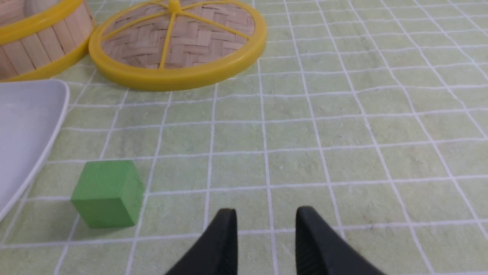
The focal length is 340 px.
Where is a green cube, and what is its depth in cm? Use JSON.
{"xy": [109, 189], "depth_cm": 23.5}
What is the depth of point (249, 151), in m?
0.306
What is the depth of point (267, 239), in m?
0.242
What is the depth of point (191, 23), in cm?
42.2
